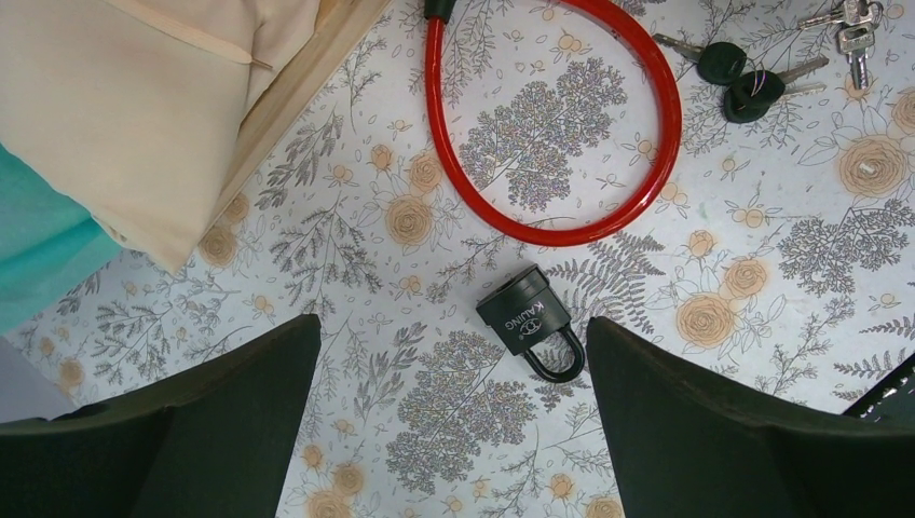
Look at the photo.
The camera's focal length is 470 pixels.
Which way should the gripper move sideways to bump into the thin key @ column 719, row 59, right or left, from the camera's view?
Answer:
right
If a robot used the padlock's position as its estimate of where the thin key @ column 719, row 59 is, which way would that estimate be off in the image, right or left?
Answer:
left
